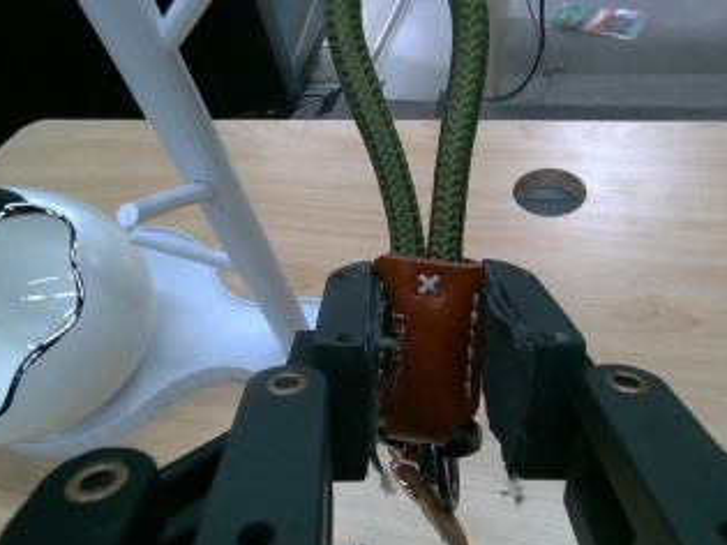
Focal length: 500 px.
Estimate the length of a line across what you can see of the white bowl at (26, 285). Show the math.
Actual size ≈ 12.3 cm
Edge pixels: (26, 188), (26, 439)
Size in the image = 439 − 188 = 251 px
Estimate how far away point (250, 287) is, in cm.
24.3
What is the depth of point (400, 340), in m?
0.094
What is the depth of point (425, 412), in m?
0.096
